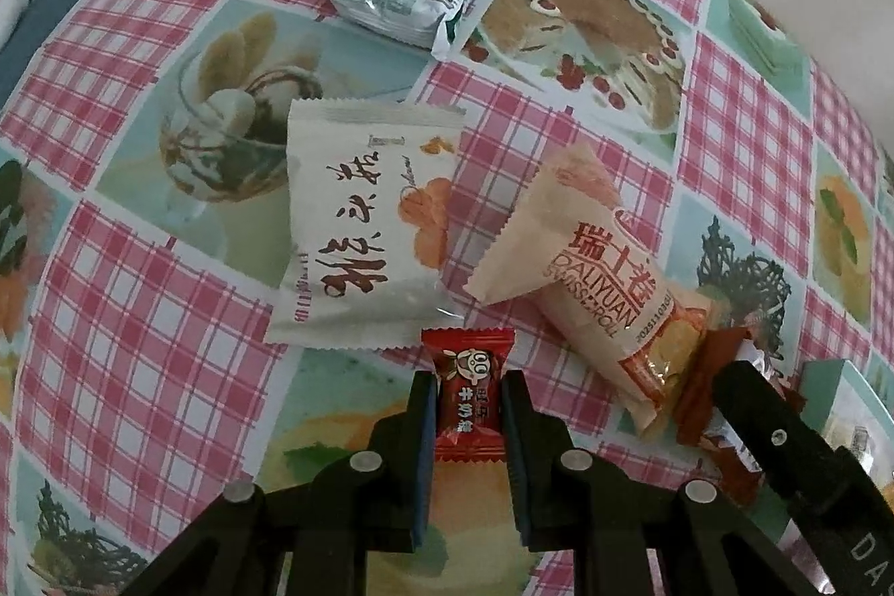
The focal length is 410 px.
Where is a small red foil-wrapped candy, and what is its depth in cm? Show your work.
Pixel: (467, 356)
Edges: (468, 329), (468, 460)
Apparent span = 460 − 329 = 131 px
Real span ≈ 3.8 cm
Depth = focal length × real span / apparent span = 410 × 3.8 / 131 = 11.9 cm
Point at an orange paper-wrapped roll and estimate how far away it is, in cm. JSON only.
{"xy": [567, 248], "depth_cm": 11.3}
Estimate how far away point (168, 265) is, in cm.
12.4
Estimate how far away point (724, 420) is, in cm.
12.0
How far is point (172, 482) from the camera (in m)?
0.110
